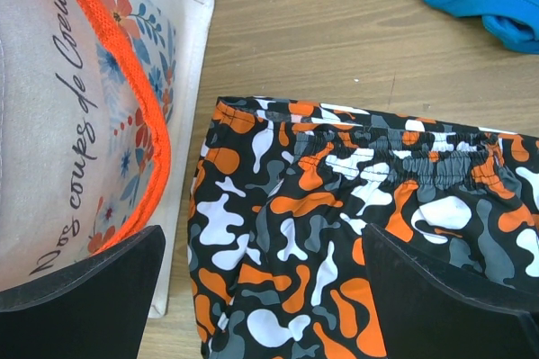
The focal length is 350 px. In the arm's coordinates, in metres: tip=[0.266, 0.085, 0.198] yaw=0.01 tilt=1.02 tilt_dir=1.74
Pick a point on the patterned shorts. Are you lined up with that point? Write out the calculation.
Patterned shorts: at (293, 176)
Going straight down, the gripper lands at: (314, 233)
Error right in the image ≈ -0.015 m
Error up in the image ≈ 0.046 m
Image right, in the arm's axes = (cos(yaw), sin(yaw)) = (cos(0.01), sin(0.01)) = (1.000, 0.010)
Image up, in the arm's axes = (-sin(yaw), cos(yaw)) = (-0.010, 1.000)
Move = error right × image right + error up × image up = -0.015 × (1.000, 0.010) + 0.046 × (-0.010, 1.000) = (-0.015, 0.046) m
Goal = tip + move = (0.266, 0.085) + (-0.015, 0.046) = (0.251, 0.131) m
Length of the move = √((-0.015)² + 0.046²) = 0.048 m
Lined up (within 0.02 m)? 0.048 ≥ 0.02, so no
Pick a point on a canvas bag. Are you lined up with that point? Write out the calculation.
Canvas bag: at (91, 73)
Going straight down, the gripper lands at: (314, 233)
Error right in the image ≈ -0.106 m
Error up in the image ≈ 0.092 m
Image right, in the arm's axes = (cos(yaw), sin(yaw)) = (cos(0.01), sin(0.01)) = (1.000, 0.010)
Image up, in the arm's axes = (-sin(yaw), cos(yaw)) = (-0.010, 1.000)
Move = error right × image right + error up × image up = -0.106 × (1.000, 0.010) + 0.092 × (-0.010, 1.000) = (-0.107, 0.091) m
Goal = tip + move = (0.266, 0.085) + (-0.107, 0.091) = (0.159, 0.176) m
Length of the move = √((-0.107)² + 0.091²) = 0.140 m
Lined up (within 0.02 m)? 0.140 ≥ 0.02, so no
